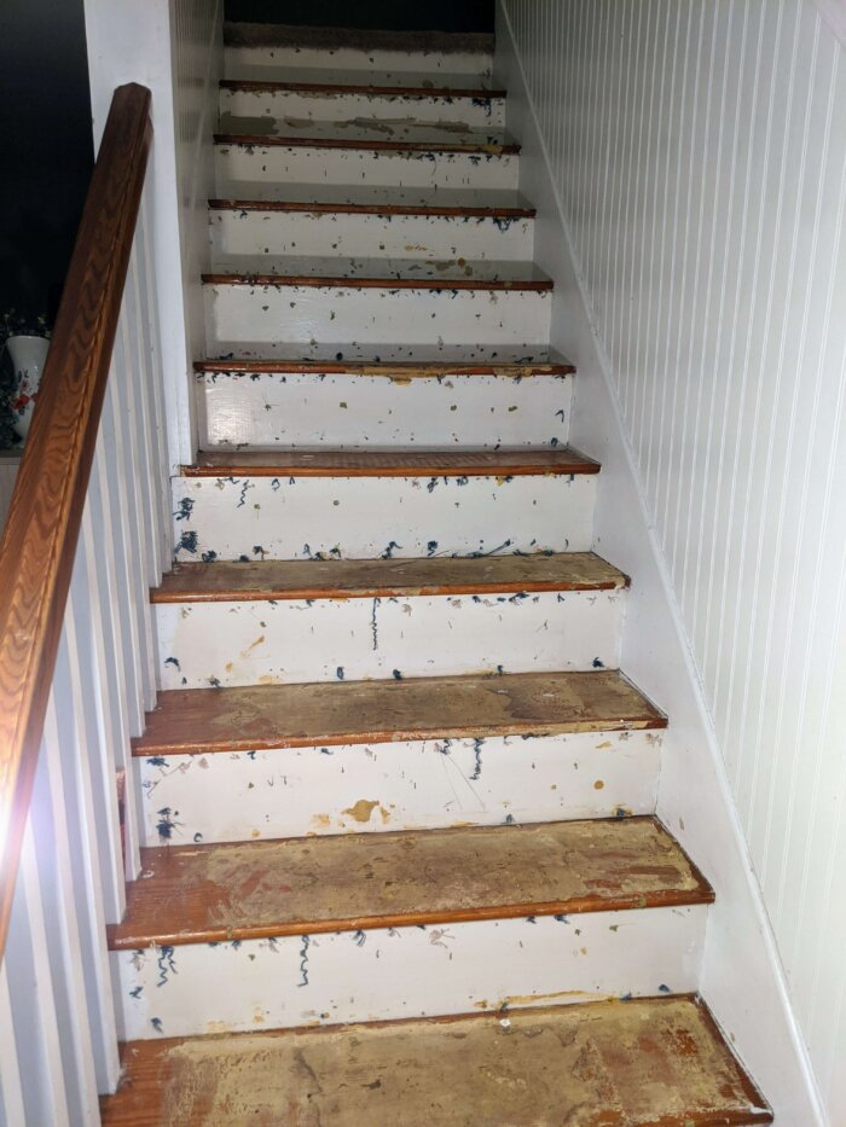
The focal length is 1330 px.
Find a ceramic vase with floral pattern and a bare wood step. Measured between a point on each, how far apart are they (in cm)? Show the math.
Ceramic vase with floral pattern: pixel (25, 377), depth ~ 350.3 cm
Bare wood step: pixel (450, 1073), depth ~ 191.1 cm
Difference in the image plane ~ 163.6 cm
Depth difference = 350.3 - 191.1 = 159.2 cm
Total distance = sqrt(difference in the image plane**2 + depth difference**2) = sqrt(163.6**2 + 159.2**2) = 228.3 cm
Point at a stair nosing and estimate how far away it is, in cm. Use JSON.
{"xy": [416, 916], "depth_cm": 194.4}
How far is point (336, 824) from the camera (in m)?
2.131
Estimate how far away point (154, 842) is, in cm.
209.7
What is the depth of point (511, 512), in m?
2.481
